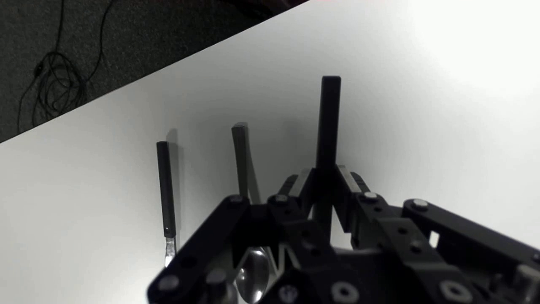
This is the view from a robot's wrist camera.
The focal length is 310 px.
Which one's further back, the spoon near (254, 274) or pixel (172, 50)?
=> Pixel (172, 50).
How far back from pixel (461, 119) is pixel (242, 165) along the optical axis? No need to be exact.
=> Roughly 6 centimeters farther from the camera.
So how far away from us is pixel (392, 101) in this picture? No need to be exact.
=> I'd estimate 25 centimeters.
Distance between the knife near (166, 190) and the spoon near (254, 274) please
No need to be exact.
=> Around 13 centimeters, point to point.
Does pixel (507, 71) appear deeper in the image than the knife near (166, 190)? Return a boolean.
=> false
